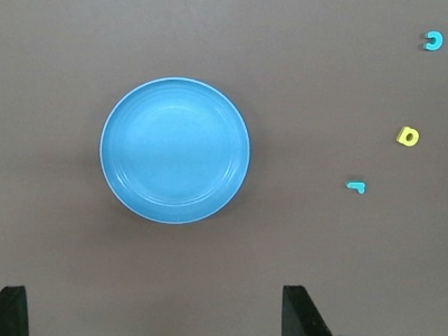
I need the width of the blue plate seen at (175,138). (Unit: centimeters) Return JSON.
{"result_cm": 19.7}
